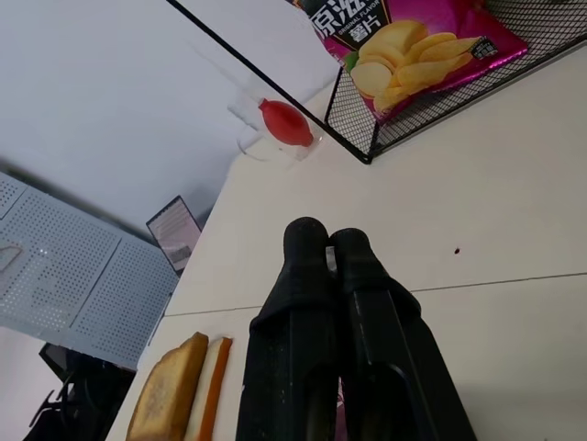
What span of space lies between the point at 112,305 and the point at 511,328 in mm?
1434

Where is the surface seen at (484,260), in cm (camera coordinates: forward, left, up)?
(20.9, -11.4, -2.3)

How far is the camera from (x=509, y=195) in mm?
218

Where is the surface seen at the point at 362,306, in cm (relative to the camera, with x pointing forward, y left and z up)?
(6.6, -1.3, -1.5)

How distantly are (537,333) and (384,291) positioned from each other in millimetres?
144

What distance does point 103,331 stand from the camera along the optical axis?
1326 mm

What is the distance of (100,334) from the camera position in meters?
1.32

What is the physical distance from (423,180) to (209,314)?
336 mm

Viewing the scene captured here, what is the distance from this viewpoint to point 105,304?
4.407ft

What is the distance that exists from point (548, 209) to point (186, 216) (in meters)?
0.89

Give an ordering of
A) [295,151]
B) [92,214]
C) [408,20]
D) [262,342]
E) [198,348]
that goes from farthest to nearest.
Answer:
[92,214], [295,151], [198,348], [408,20], [262,342]

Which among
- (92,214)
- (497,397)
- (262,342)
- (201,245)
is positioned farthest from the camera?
(92,214)

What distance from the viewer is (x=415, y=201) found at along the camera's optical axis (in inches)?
11.13

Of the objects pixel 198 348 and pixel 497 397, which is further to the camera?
pixel 198 348

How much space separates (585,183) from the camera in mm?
186

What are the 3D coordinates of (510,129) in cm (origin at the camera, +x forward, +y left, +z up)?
(24.4, -15.1, 6.3)

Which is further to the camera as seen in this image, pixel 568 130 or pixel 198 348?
pixel 198 348

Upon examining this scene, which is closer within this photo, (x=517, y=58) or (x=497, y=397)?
(x=497, y=397)

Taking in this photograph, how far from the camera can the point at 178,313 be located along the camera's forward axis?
1.955ft

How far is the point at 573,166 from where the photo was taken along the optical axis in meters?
0.20

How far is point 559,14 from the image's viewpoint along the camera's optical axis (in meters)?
0.26

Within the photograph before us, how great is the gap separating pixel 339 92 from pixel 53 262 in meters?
1.30

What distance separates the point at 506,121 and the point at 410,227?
0.10m
